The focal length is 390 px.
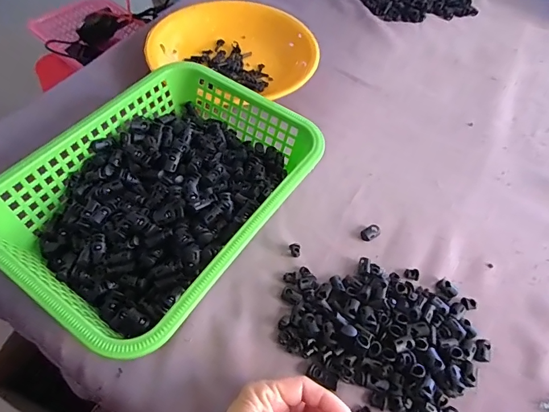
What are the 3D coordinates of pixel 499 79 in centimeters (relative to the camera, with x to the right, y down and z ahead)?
(35.0, -19.7, 62.8)

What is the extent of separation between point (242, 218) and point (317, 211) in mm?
123

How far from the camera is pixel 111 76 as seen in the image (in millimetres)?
606

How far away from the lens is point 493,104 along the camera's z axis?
23.26 inches

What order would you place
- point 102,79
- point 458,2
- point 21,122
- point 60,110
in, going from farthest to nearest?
point 458,2 > point 102,79 > point 60,110 > point 21,122

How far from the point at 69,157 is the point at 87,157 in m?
0.02

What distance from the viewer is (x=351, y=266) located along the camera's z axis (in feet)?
1.36

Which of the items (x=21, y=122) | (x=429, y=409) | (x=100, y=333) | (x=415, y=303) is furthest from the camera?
(x=21, y=122)

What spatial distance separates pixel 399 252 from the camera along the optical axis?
43.1 cm

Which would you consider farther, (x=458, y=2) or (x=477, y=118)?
(x=458, y=2)

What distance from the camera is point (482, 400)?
13.93 inches

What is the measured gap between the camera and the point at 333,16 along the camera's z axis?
0.69 meters

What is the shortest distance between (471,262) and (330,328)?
189 millimetres

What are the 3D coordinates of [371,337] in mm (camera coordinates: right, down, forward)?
(85, 117, 349)

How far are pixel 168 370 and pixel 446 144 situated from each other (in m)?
0.44

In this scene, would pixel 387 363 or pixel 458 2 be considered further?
pixel 458 2

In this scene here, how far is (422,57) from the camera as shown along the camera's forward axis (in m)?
0.65

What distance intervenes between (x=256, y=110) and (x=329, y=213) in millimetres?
144

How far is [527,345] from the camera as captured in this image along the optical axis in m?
0.39

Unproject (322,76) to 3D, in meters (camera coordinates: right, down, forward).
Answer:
(0.070, -0.191, 0.576)

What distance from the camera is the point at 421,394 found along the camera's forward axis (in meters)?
0.33

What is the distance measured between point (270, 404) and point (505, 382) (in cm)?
22.5
